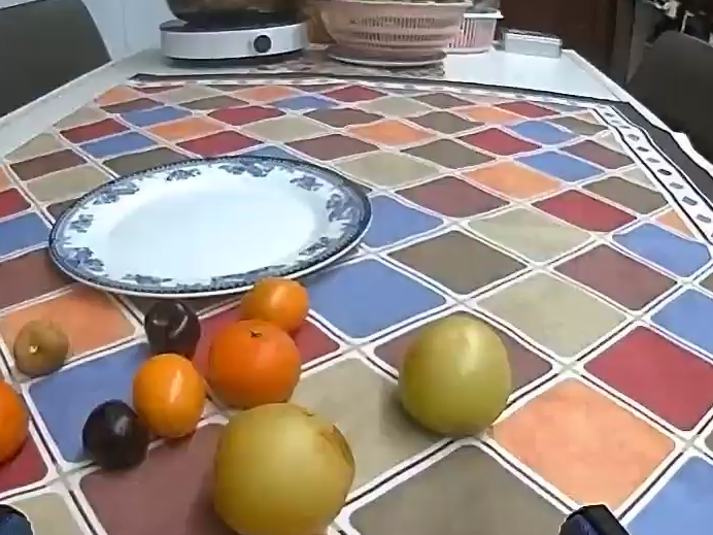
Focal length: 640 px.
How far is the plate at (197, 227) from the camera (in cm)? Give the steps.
True size ≈ 21.6 cm
Opposite edges: (50, 246), (370, 209)
Size in the image = √((370 − 50)² + (246 − 209)²) = 322 px
Distance = focal length × true size ÷ size in the image = 640 × 21.6 ÷ 322 = 42.9 cm
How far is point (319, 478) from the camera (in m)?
0.200
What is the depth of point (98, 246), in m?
0.405
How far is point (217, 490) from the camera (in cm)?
20.9
